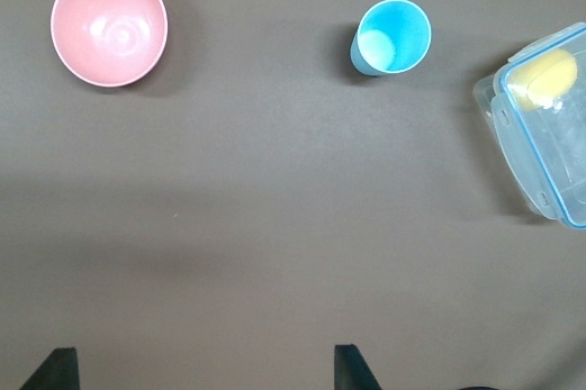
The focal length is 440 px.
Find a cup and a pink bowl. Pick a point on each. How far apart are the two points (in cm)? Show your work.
Cup: at (393, 39), depth ≈ 53.0 cm
Pink bowl: at (110, 27), depth ≈ 53.2 cm
Difference across the image ≈ 34.6 cm
Depth difference = 53.2 - 53.0 = 0.2 cm
Total distance = √(difference across the image² + depth difference²) = √(34.6² + 0.2²) = 34.6 cm
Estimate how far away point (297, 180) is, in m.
0.56
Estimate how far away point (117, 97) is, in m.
0.56
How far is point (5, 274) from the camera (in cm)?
58.9
